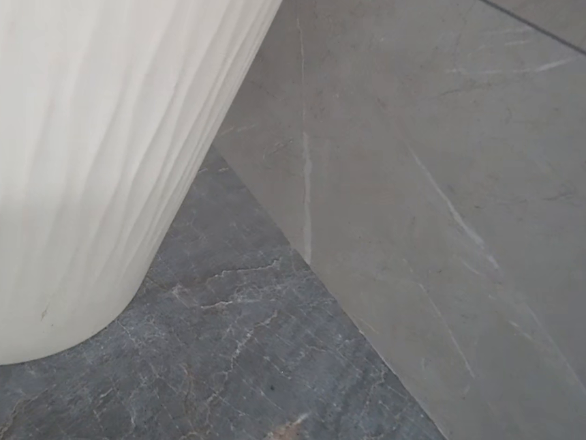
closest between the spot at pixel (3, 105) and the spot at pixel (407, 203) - the spot at pixel (3, 105)
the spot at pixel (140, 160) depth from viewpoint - 16 centimetres
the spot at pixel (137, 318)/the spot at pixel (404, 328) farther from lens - the spot at pixel (404, 328)
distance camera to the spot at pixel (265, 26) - 17 centimetres
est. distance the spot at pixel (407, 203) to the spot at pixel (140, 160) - 28 centimetres
